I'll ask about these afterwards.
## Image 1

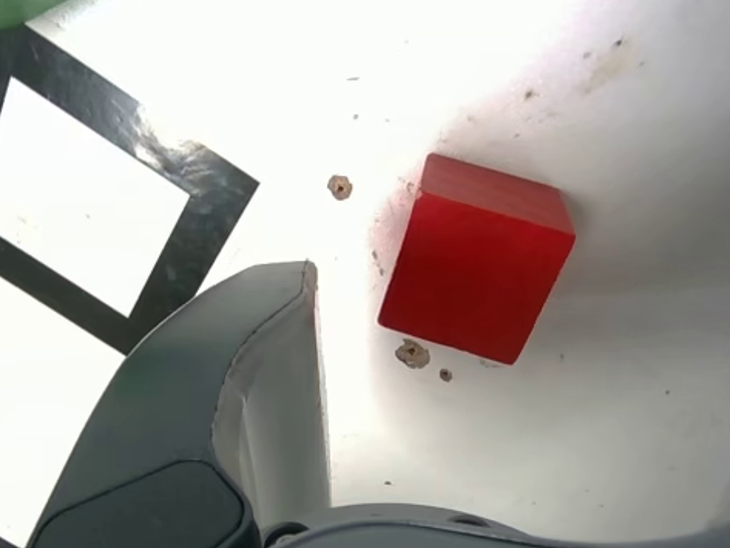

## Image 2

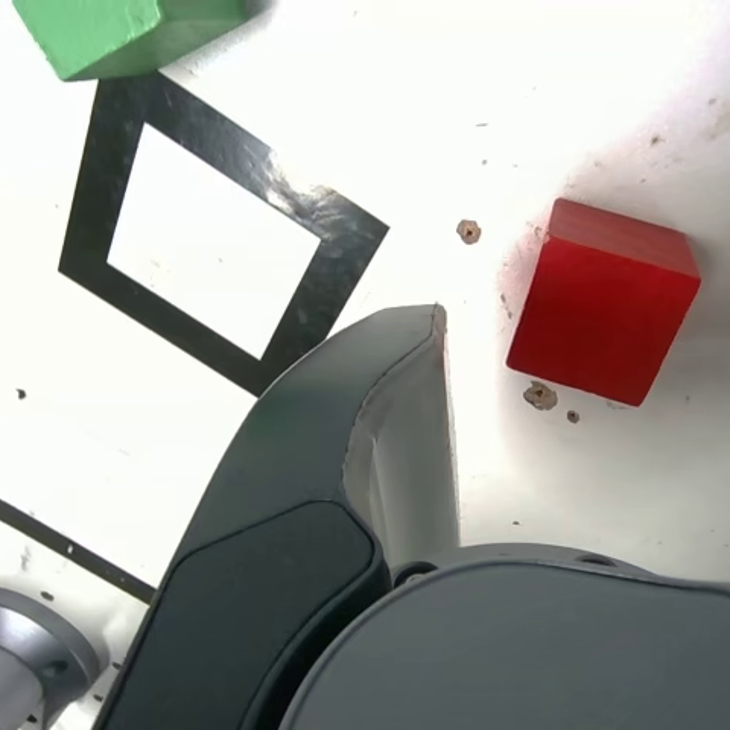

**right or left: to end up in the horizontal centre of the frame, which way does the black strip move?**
right

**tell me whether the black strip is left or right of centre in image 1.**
left

